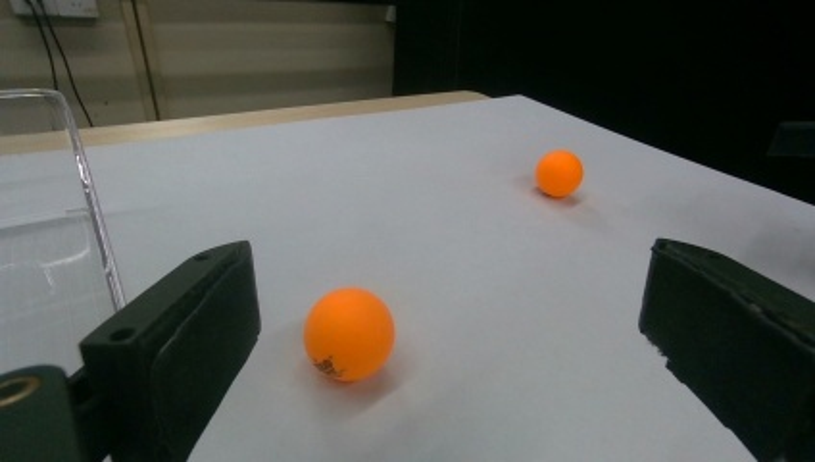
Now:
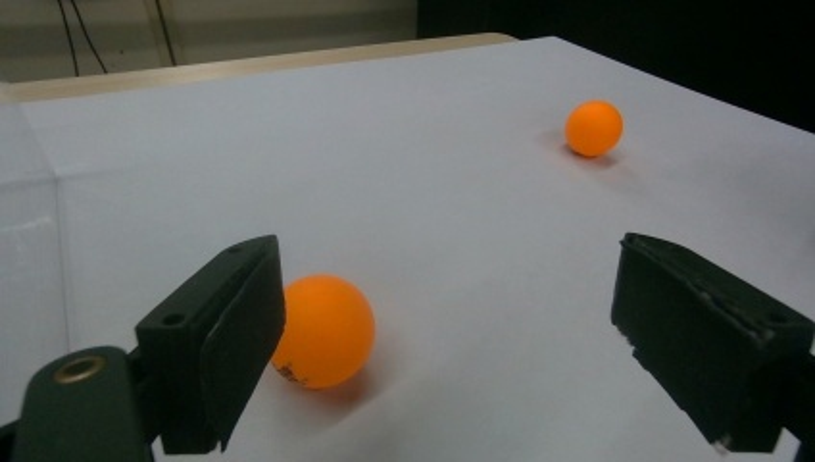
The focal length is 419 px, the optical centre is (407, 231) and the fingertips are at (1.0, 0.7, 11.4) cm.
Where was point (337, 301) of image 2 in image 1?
[366, 308]
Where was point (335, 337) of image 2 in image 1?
[366, 335]
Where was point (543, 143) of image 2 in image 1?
[515, 186]
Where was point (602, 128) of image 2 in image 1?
[567, 173]
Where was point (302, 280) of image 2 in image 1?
[337, 291]
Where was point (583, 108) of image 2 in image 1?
[549, 157]
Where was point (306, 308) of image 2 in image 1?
[342, 313]
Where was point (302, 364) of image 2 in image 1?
[340, 358]
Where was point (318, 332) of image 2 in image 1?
[352, 331]
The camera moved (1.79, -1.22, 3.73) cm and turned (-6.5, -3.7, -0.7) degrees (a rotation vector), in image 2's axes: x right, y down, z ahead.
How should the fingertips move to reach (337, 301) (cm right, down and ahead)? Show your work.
Match in image 1: (366, 308)
Lens distortion: small
Without the rotation = (366, 308) rotated by (6.5, 3.7, 0.7) degrees = (393, 259)
Disparity in x = 393 - 337 = 56 px
Pixels from centre = 393 - 407 = -14 px
Depth = (focal length · move right - pixels from centre · move ahead) / disparity = (419 · 1.79 - (-14) · 3.73) / 56 = (750.01 - (-52.22)) / 56 = 802.23 / 56 = 14.3 cm
Right of the camera = (x - centre x) · depth / focal length = (337 - 407) · 14.3 / 419 = -2.4 cm
Down from the camera = (y - centre y) · depth / focal length = (301 - 231) · 14.3 / 419 = 2.4 cm
Offset = (right, down, depth) - fingertips = (-2.4, 2.4, 14.3) - (1.0, 0.7, 11.4) = (-3.4, 1.7, 2.9) cm
Would closing now pinch that exact spot? no
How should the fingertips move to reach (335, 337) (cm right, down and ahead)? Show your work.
Match in image 1: (366, 335)
Lens distortion: small
Without the rotation = (366, 335) rotated by (6.5, 3.7, 0.7) degrees = (393, 285)
Disparity in x = 393 - 335 = 58 px
Pixels from centre = 393 - 407 = -14 px
Depth = (focal length · move right - pixels from centre · move ahead) / disparity = (419 · 1.79 - (-14) · 3.73) / 58 = (750.01 - (-52.22)) / 58 = 802.23 / 58 = 13.8 cm
Right of the camera = (x - centre x) · depth / focal length = (335 - 407) · 13.8 / 419 = -2.4 cm
Down from the camera = (y - centre y) · depth / focal length = (337 - 231) · 13.8 / 419 = 3.5 cm
Offset = (right, down, depth) - fingertips = (-2.4, 3.5, 13.8) - (1.0, 0.7, 11.4) = (-3.4, 2.8, 2.4) cm
Would closing now pinch that exact spot? no
